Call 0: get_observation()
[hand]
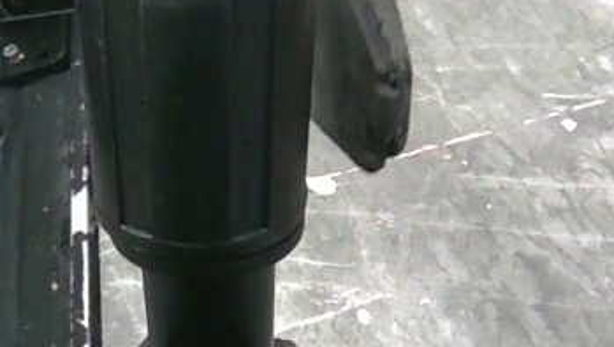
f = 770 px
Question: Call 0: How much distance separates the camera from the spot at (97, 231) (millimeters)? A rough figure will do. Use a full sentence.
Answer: Along the camera's viewing axis, the spot at (97, 231) is 423 mm out.

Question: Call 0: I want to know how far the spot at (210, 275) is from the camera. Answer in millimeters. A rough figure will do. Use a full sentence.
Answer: Along the camera's viewing axis, the spot at (210, 275) is 84 mm out.

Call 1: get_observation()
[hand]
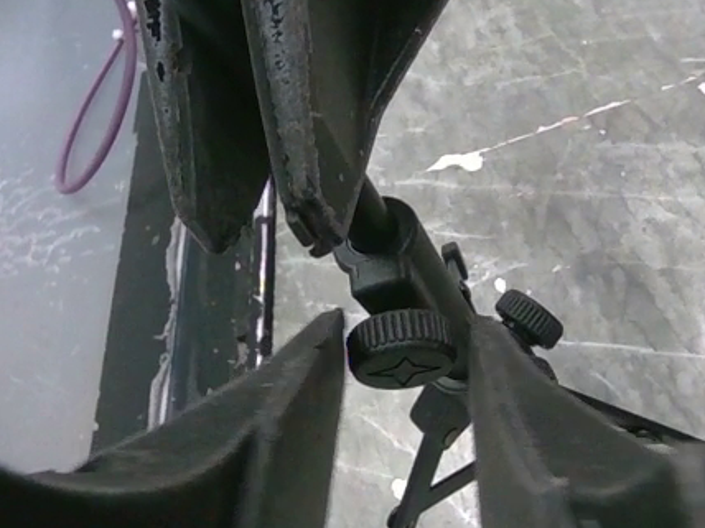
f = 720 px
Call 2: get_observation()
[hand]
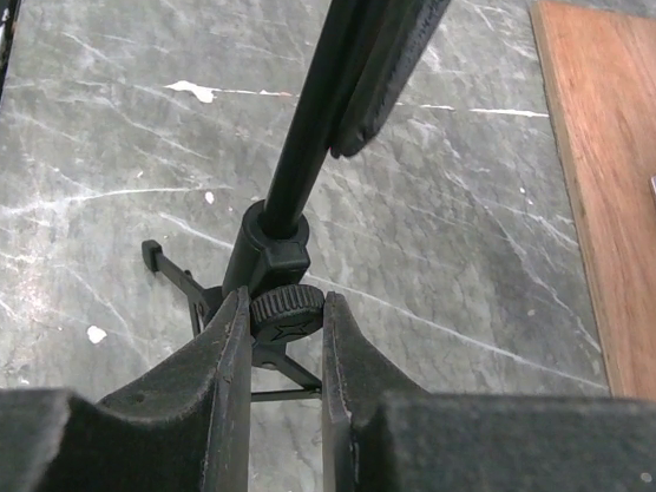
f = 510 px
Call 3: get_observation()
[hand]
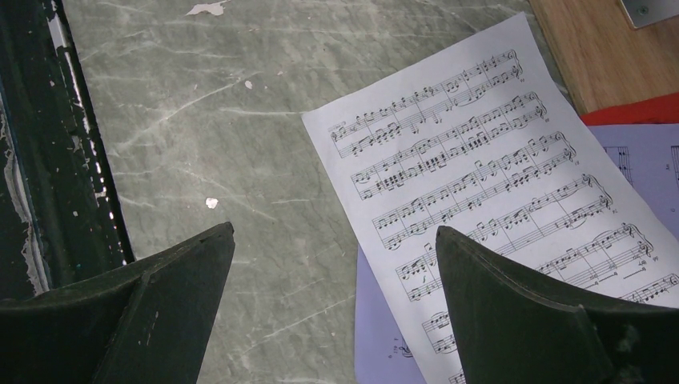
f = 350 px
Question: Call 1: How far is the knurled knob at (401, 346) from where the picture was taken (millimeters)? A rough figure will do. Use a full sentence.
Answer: The range from the camera to the knurled knob at (401, 346) is 144 mm.

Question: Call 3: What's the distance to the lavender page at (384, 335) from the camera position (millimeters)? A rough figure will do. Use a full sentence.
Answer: Measured from the camera, the lavender page at (384, 335) is 269 mm away.

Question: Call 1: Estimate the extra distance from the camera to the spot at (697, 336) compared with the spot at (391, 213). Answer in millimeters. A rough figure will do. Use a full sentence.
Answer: Subtracting the depth of the spot at (391, 213) from that of the spot at (697, 336) gives 135 mm.

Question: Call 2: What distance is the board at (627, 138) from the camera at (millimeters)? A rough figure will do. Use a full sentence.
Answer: The z-distance from the camera to the board at (627, 138) is 410 mm.

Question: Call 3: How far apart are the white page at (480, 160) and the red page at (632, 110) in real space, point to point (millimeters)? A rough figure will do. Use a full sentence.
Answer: The segment joining the white page at (480, 160) and the red page at (632, 110) has a length of 133 mm.

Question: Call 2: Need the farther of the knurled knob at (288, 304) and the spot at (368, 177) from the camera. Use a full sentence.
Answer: Between the knurled knob at (288, 304) and the spot at (368, 177), the one lying at greater depth is the spot at (368, 177).

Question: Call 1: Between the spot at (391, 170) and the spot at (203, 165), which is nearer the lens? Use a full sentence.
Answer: Between the spot at (203, 165) and the spot at (391, 170), the one closer to the camera is the spot at (203, 165).

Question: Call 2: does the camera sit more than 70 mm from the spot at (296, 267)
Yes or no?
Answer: Yes

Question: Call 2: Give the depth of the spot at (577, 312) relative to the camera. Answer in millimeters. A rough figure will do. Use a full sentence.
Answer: Seen from the camera, the spot at (577, 312) lies at a depth of 356 mm.

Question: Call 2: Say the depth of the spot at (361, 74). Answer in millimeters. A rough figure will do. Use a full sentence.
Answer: Along the camera's viewing axis, the spot at (361, 74) is 100 mm out.

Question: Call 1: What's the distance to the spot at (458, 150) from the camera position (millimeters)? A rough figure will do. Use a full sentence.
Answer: The estimated depth of the spot at (458, 150) from the camera is 399 mm.

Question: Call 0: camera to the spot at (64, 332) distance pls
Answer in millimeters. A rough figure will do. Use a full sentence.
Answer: The spot at (64, 332) has a depth from the camera of 388 mm.

